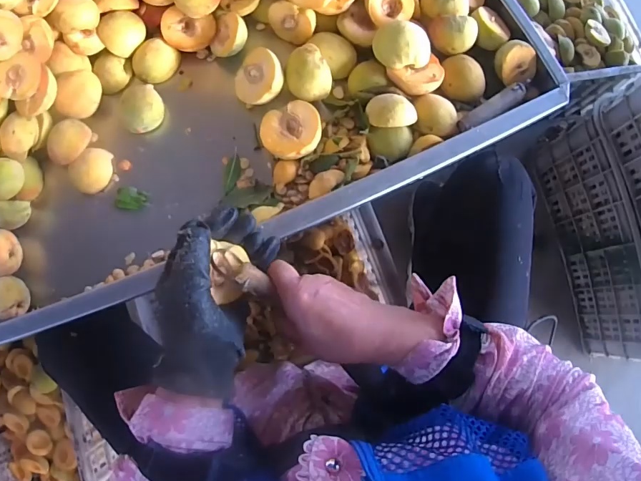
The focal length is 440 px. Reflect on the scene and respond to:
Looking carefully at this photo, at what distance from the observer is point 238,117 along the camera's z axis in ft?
1.59

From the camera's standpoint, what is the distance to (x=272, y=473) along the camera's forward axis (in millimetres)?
290

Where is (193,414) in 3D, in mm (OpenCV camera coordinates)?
(-94, 140, 318)

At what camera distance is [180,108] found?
1.602 feet

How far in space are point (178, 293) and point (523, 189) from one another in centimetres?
37.5

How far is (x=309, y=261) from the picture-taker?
0.66 meters

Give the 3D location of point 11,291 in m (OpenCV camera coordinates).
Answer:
(-0.329, 0.066, 0.389)

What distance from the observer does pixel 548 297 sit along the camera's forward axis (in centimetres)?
95.1

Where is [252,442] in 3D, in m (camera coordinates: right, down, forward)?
(-0.053, 0.184, 0.367)

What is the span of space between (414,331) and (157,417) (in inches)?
8.21

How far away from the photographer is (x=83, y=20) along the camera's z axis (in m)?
0.40

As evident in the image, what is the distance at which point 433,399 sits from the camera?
0.34m

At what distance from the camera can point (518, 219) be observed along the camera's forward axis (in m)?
0.45

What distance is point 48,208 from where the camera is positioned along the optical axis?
472mm
